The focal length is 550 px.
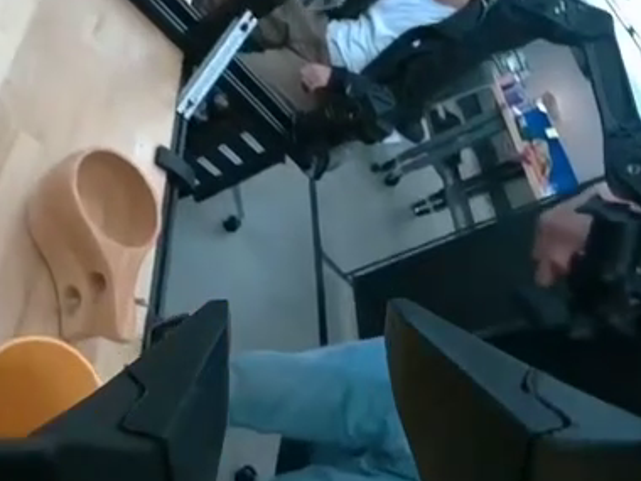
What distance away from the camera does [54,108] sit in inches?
18.34

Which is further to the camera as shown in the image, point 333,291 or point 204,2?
point 333,291

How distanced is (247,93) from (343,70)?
1130mm

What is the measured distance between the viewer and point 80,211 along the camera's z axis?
1.192 ft

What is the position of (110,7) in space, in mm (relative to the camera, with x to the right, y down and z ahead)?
(-242, -269, 600)

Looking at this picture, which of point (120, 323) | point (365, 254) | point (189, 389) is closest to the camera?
point (189, 389)

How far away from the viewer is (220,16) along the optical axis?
68.7 cm

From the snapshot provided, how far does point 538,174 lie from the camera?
4.18 metres

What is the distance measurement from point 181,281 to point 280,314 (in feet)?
2.15

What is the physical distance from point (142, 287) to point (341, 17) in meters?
1.81

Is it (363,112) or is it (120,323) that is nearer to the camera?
(120,323)

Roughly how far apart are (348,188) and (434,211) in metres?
1.20

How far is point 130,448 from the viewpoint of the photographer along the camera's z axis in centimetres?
5.1

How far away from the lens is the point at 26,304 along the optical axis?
37.0cm

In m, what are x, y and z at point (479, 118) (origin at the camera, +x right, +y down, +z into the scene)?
(1.290, -0.999, 4.622)

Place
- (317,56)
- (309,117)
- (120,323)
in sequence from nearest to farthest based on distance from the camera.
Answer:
(120,323) < (309,117) < (317,56)

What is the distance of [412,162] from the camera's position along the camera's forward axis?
4.81 meters

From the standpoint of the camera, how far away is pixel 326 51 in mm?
1904

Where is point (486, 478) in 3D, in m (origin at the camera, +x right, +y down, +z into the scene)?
(0.021, 0.030, 0.072)

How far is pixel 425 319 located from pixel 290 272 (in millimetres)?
2643

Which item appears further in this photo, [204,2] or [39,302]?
[204,2]

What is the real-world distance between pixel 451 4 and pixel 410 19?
0.14 metres

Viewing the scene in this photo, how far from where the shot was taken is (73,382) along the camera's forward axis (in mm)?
281
